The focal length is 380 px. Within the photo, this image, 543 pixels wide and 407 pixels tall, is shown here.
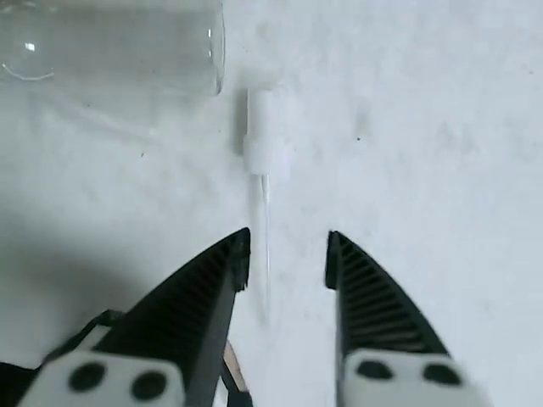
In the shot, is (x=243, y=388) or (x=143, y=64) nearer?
(x=143, y=64)

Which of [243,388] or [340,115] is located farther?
[243,388]

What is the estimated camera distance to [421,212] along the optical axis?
0.213 m

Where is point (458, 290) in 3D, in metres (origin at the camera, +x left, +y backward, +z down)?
(-0.108, -0.231, 0.052)

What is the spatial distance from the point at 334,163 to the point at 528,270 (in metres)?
0.137

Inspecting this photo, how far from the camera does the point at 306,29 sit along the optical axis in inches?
7.07

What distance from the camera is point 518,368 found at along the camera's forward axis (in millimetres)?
254

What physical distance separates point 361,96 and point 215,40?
0.076m

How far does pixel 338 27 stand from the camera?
180 mm

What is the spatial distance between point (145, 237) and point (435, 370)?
17.1cm

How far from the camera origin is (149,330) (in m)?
0.090

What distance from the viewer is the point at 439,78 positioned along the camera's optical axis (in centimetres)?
19.0

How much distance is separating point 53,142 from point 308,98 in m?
0.129

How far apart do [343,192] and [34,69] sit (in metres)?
0.163

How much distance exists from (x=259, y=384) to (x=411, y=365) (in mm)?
195

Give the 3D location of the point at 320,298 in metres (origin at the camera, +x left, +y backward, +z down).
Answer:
(-0.025, -0.230, 0.057)

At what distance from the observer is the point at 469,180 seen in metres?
0.208

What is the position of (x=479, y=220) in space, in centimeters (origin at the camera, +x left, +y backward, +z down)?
(-11.3, -21.6, 0.9)

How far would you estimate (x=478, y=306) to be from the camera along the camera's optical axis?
9.28 inches

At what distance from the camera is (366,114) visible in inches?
7.63
